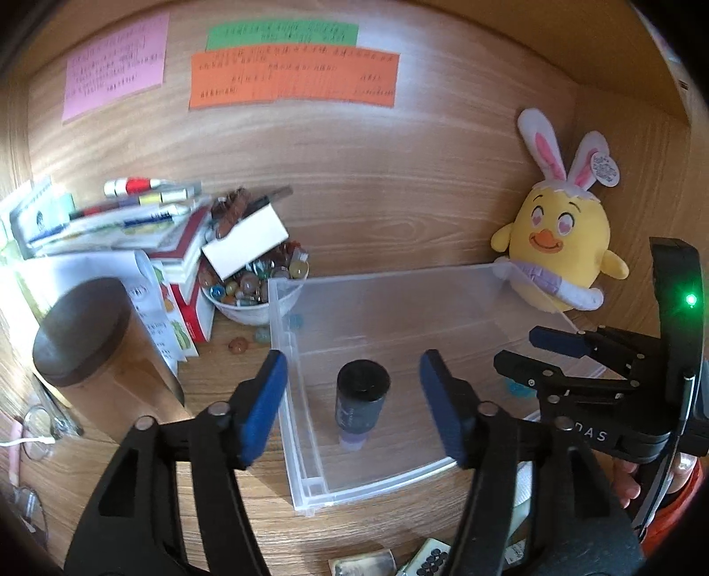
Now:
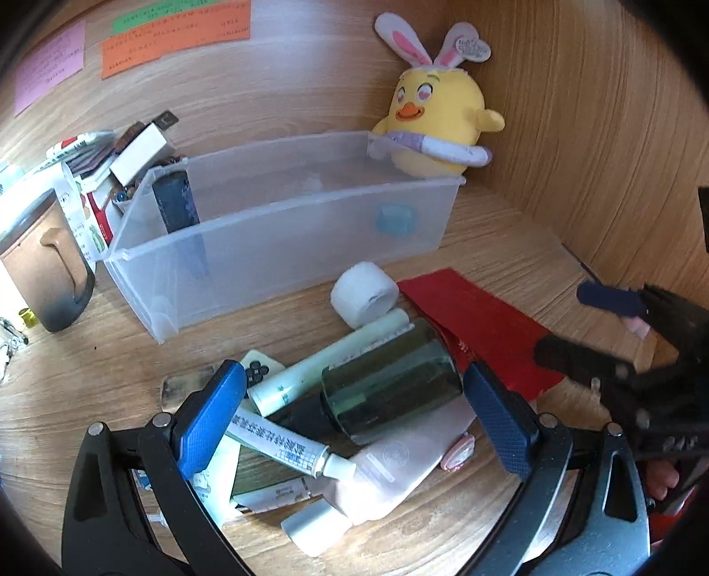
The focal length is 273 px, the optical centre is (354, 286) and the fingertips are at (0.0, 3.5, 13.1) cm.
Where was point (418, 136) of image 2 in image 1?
[556, 279]
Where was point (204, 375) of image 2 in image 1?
[383, 561]
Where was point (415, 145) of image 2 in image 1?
[551, 290]
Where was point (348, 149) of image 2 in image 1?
[490, 283]
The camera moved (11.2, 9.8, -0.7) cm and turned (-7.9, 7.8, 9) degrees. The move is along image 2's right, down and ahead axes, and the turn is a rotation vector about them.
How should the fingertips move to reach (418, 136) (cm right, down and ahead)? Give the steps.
In image 1: (556, 279)
Lens distortion: too large to triangulate
Estimated depth ≈ 27.8 cm
Right of the camera ≈ 7.5 cm
Down from the camera ≈ -17.5 cm
From the fingertips = (right, down, depth) - fingertips = (7.5, -17.5, 27.8) - (0.0, 3.5, 13.1) = (7.5, -21.0, 14.7) cm
Between the fingers? no
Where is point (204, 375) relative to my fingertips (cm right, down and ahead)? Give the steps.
In image 1: (383, 561)
Lens distortion: too large to triangulate
Estimated depth ≈ 13.3 cm
Right of the camera ≈ -8.6 cm
Down from the camera ≈ 5.1 cm
From the fingertips = (right, down, depth) - fingertips = (-8.6, 5.1, 13.3) - (0.0, 3.5, 13.1) = (-8.6, 1.6, 0.2) cm
Between the fingers? no
